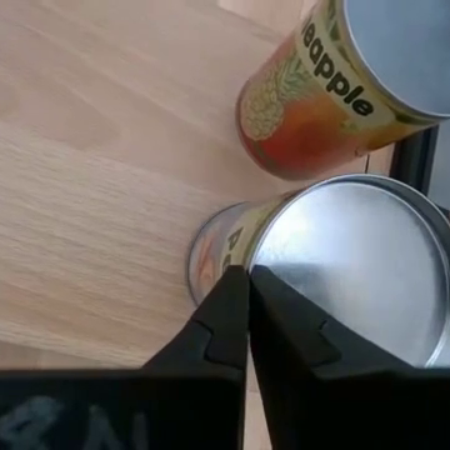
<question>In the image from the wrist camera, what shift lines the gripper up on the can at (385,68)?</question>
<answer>Right by 48 mm / up by 57 mm.</answer>
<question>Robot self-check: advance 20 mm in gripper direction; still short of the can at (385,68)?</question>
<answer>Yep.</answer>
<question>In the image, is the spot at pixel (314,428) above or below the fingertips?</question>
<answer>Below.</answer>
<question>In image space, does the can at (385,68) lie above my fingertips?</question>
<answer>Yep.</answer>
